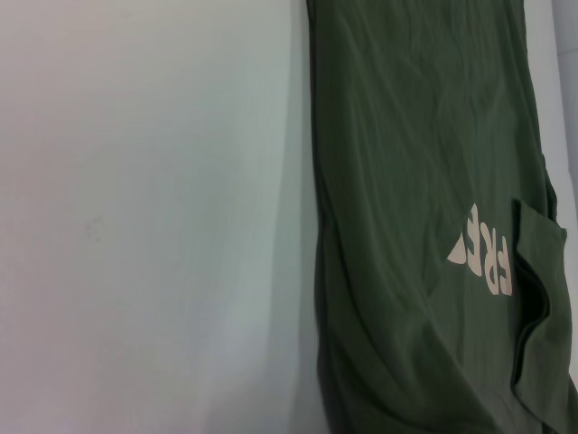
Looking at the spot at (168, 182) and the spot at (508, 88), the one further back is the spot at (508, 88).
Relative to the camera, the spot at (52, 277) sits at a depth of 11.1 cm.
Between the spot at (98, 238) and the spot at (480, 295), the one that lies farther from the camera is the spot at (480, 295).
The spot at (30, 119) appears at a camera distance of 11.2 cm.
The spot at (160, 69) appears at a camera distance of 14.5 cm.
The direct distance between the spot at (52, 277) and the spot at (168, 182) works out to 4.1 cm.
